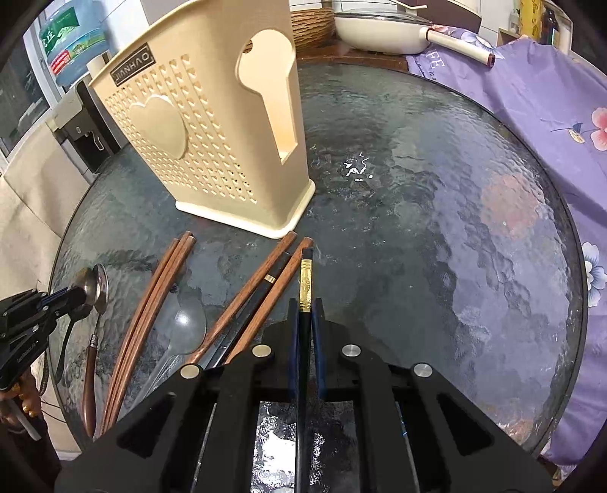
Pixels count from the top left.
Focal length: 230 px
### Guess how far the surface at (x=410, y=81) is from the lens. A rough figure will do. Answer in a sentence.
The depth of the surface at (x=410, y=81) is 32 centimetres.

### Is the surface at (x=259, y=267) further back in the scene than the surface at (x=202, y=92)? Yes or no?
Yes

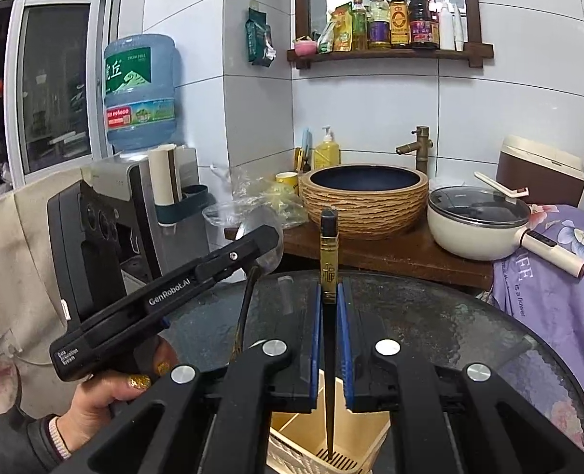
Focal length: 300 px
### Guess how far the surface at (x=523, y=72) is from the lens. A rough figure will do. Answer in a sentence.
The depth of the surface at (x=523, y=72) is 66 centimetres.

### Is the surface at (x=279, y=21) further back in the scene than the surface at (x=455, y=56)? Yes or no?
Yes

